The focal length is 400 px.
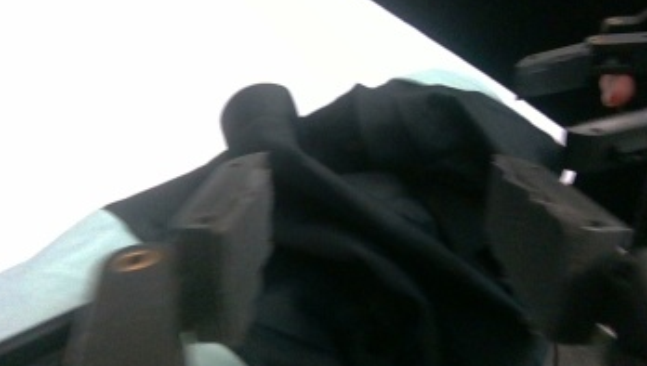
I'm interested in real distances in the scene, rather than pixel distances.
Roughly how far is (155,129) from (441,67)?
0.313 meters

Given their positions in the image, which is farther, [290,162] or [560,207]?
[290,162]

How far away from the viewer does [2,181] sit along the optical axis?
0.614 feet

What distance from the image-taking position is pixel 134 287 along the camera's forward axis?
6.4 cm

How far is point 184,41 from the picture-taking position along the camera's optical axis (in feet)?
1.009

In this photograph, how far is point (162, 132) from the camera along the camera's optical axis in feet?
0.784

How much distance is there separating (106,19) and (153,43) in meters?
0.038

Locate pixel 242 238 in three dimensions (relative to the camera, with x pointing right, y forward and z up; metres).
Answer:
(-0.016, 0.080, -0.011)

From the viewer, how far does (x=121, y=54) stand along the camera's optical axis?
27.3cm

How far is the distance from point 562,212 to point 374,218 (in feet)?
0.307

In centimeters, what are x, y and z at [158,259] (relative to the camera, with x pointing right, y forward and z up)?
(-2.8, 7.0, -1.3)

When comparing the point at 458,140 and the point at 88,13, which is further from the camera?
the point at 88,13

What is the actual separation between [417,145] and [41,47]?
238mm

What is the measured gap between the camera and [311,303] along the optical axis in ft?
0.554

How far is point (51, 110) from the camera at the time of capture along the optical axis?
8.77 inches

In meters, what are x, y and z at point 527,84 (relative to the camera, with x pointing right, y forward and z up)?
(0.119, 0.229, 0.058)

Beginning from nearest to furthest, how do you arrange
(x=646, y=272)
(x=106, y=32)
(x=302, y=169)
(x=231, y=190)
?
1. (x=646, y=272)
2. (x=231, y=190)
3. (x=302, y=169)
4. (x=106, y=32)

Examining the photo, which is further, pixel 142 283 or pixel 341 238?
pixel 341 238

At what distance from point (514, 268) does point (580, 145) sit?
0.124 metres

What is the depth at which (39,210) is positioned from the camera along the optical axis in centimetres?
18.3

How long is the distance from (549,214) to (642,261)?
0.052 feet

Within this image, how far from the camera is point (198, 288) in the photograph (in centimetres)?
7.3

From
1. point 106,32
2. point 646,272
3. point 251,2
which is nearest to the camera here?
point 646,272
